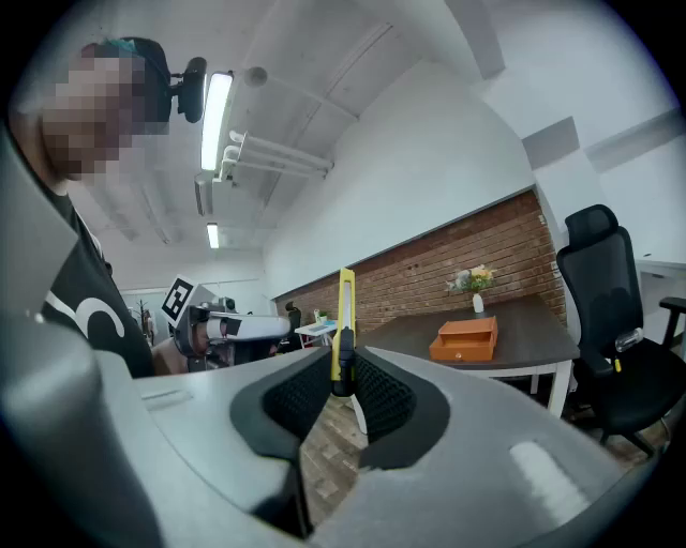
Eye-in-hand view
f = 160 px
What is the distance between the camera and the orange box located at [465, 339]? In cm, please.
Approx. 56.3 centimeters.

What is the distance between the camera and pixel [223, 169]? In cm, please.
Approx. 143.1 centimeters.

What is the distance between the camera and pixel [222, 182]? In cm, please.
Approx. 163.5 centimeters.

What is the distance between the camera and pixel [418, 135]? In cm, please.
Approx. 106.0 centimeters.

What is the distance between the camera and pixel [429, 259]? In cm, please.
Approx. 127.3 centimeters.

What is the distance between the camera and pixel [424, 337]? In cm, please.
Approx. 81.8 centimeters.

